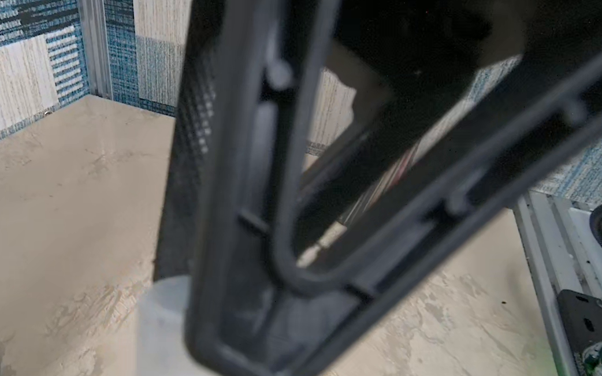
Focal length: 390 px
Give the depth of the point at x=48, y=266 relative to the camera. 34.0 cm.
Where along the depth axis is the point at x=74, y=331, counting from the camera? 29.3 cm.
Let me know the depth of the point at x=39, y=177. 45.3 cm.
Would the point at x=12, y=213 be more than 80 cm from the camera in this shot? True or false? False.
